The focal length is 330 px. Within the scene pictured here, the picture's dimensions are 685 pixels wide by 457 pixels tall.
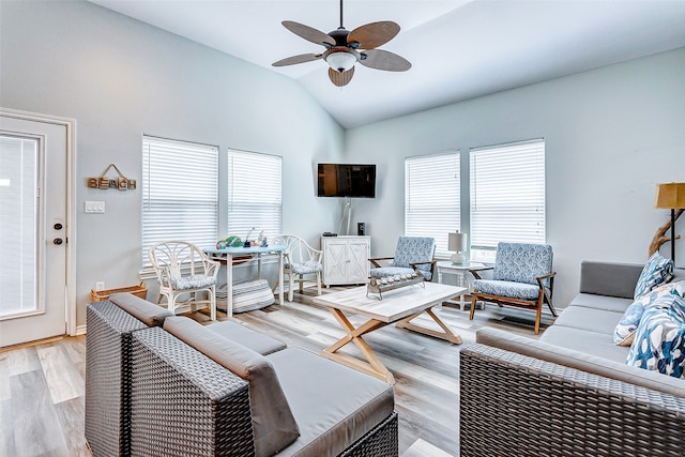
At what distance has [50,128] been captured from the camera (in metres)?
3.12

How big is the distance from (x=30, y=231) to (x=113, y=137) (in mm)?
1212

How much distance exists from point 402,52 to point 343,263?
10.4ft

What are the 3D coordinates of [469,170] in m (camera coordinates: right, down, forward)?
(1.82, -0.83, 4.67)

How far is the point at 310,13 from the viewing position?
3.46 metres

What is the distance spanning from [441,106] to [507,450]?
475 centimetres

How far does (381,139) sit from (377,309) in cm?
391

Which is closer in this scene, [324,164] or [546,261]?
[546,261]

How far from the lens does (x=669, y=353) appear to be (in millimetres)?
1147

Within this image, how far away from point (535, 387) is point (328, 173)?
16.0 feet

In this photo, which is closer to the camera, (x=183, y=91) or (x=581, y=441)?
(x=581, y=441)

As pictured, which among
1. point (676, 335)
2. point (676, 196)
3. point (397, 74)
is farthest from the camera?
point (397, 74)

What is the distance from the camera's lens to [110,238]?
3533 mm

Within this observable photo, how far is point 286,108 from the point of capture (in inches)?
204

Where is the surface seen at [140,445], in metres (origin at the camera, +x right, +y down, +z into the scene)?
(-0.68, 0.74, 1.10)

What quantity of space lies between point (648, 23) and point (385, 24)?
109 inches

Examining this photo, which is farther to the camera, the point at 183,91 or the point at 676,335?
the point at 183,91

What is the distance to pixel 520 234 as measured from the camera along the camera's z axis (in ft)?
13.9

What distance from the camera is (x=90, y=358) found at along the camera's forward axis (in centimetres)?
157

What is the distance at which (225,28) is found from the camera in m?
3.81

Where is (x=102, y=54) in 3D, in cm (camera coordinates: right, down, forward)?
(-252, -183, 341)

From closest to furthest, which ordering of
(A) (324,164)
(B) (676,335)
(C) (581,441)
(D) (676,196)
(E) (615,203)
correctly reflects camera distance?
(C) (581,441) → (B) (676,335) → (D) (676,196) → (E) (615,203) → (A) (324,164)

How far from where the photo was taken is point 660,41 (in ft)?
10.5
